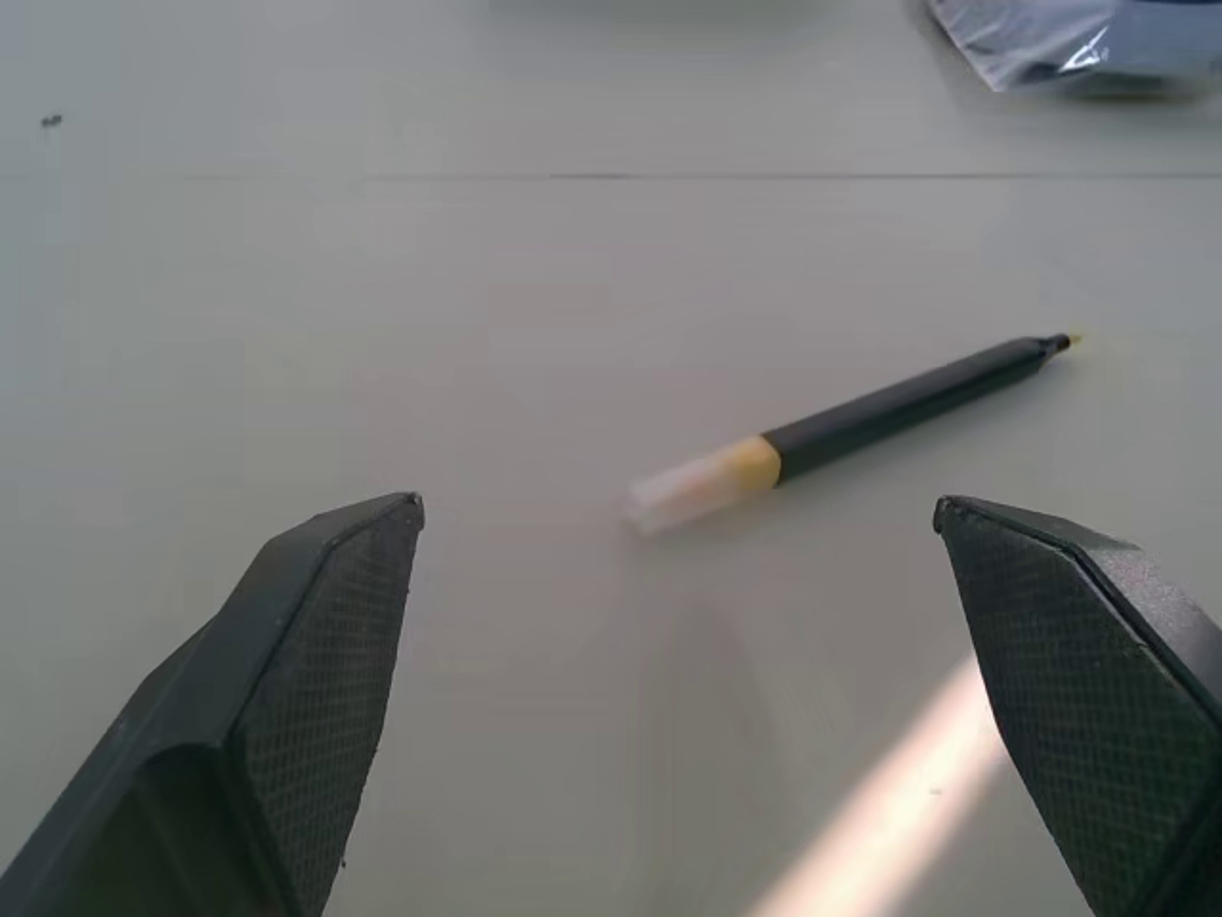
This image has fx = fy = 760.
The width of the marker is 0.011 meters.
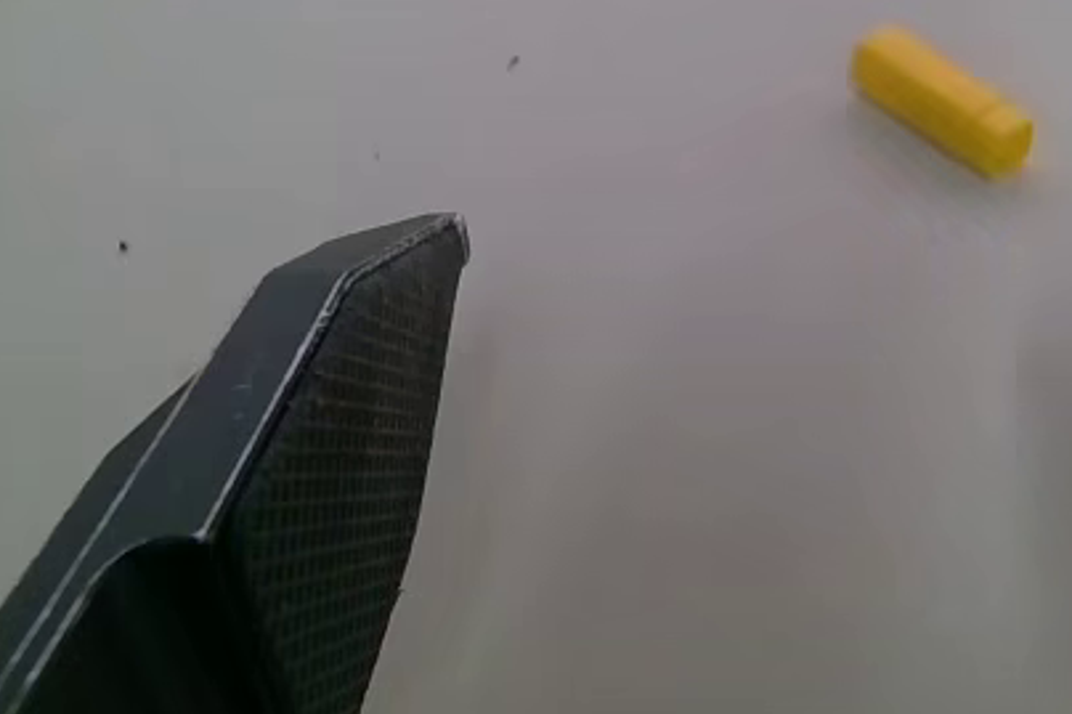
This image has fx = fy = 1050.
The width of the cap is 0.013 meters.
